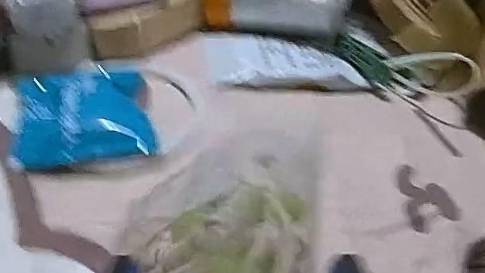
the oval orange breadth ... no oval orange in view
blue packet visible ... yes
